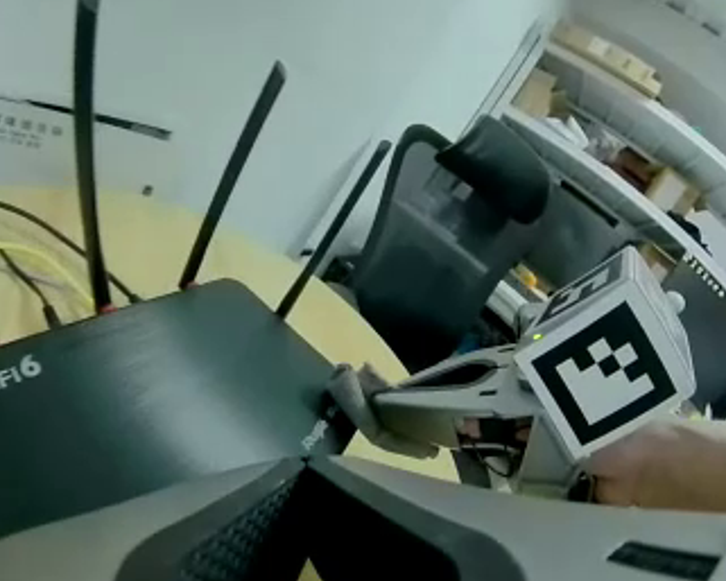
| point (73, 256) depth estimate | 24.5 cm |
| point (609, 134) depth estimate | 192.0 cm |
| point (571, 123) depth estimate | 163.1 cm |
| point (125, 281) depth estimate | 27.3 cm |
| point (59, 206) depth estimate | 28.1 cm |
